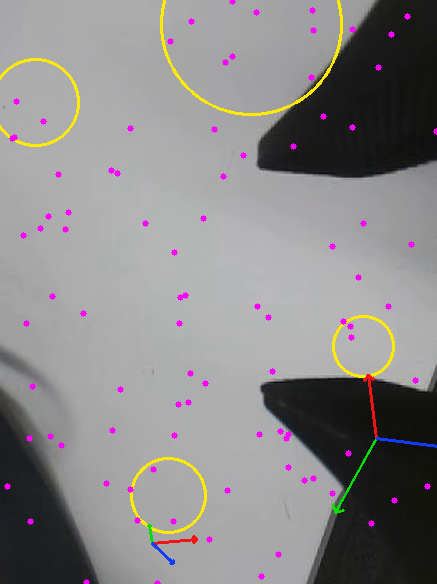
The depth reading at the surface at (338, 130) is 93 millimeters.
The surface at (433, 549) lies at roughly 69 millimeters from the camera.
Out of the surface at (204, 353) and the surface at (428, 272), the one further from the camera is the surface at (204, 353).
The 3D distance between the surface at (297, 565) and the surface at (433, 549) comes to 333 millimeters.
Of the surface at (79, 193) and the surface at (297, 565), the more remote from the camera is the surface at (79, 193).
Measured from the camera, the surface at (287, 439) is 371 millimeters away.
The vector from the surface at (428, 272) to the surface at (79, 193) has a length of 259 millimeters.
